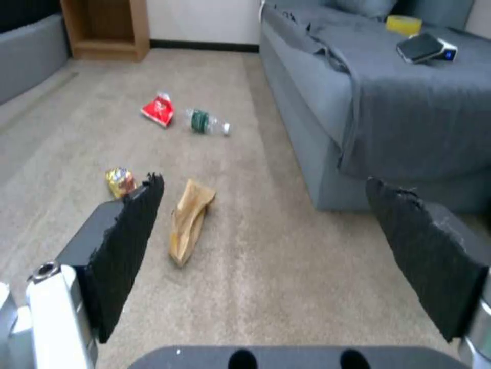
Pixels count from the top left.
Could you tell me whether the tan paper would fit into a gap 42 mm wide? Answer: No
